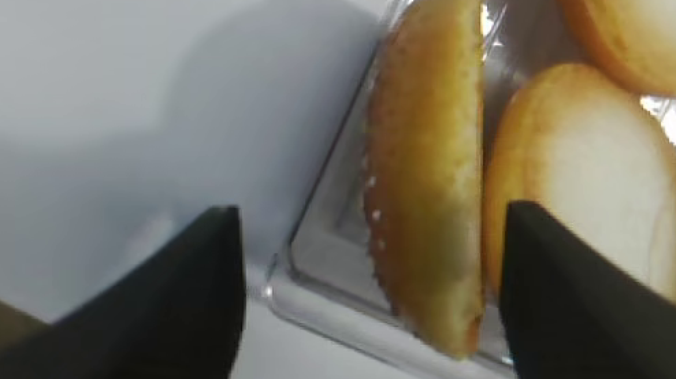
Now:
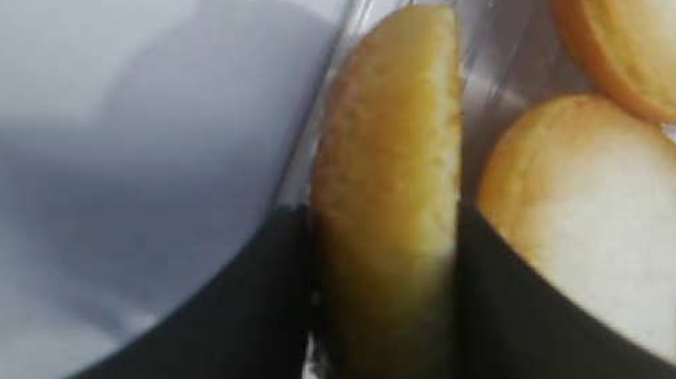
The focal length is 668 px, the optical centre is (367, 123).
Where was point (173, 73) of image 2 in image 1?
[245, 46]
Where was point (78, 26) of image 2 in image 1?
[172, 5]
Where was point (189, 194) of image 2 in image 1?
[252, 147]
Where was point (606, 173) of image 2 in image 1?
[597, 120]
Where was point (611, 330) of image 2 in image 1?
on the gripper
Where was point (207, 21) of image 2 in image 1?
[275, 5]
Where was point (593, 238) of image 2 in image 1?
[586, 166]
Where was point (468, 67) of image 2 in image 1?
[485, 52]
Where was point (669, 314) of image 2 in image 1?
[647, 242]
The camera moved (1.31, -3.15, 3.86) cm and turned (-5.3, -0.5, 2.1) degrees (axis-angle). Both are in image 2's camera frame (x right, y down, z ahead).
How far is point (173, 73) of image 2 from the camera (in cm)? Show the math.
In image 1: (245, 46)
Lens distortion: small
Without the rotation = (245, 46) rotated by (5.3, 0.5, -2.1) degrees = (245, -13)
Disparity in y = -13 - 73 = -86 px
Pixels from centre = -13 - 123 = -136 px
Depth = (focal length · move down - pixels from centre · move ahead) / disparity = (668 · (-3.15) - (-136) · 3.86) / (-86) = (-2104.2 - (-524.96)) / (-86) = -1579.24 / (-86) = 18.4 cm
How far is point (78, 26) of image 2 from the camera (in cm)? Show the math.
In image 1: (172, 5)
Lens distortion: small
Without the rotation = (172, 5) rotated by (5.3, 0.5, -2.1) degrees = (169, -52)
Disparity in x = 169 - 78 = 91 px
Pixels from centre = 169 - 367 = -198 px
Depth = (focal length · move right - pixels from centre · move ahead) / disparity = (668 · 1.31 - (-198) · 3.86) / 91 = (875.08 - (-764.28)) / 91 = 1639.36 / 91 = 18.0 cm
